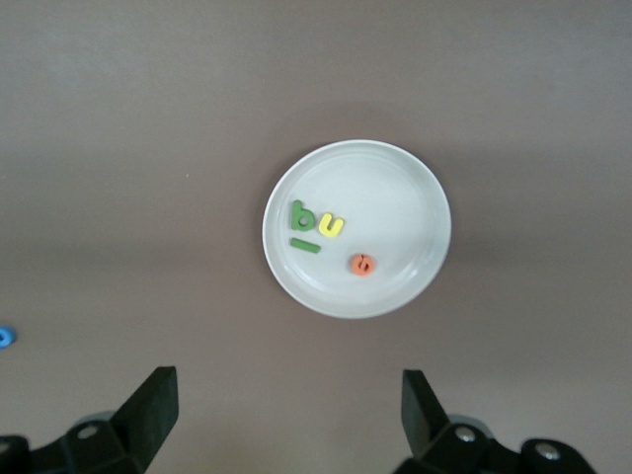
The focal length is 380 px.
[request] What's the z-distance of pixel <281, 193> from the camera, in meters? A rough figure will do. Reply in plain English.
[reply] Along the camera's viewing axis, pixel <281, 193> is 0.39 meters out.
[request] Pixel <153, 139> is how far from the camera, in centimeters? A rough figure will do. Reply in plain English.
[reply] From where the picture was taken, pixel <153, 139> is about 39 centimeters away.
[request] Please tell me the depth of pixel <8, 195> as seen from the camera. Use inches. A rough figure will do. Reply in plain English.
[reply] In camera coordinates, pixel <8, 195> has a depth of 16 inches.
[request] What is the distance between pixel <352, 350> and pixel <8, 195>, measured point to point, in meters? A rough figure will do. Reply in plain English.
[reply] The straight-line distance between pixel <352, 350> and pixel <8, 195> is 0.43 meters.
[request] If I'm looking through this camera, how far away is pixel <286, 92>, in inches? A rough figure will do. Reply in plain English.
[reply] The distance between the lens and pixel <286, 92> is 15 inches.
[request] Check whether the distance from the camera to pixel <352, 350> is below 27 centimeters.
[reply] No
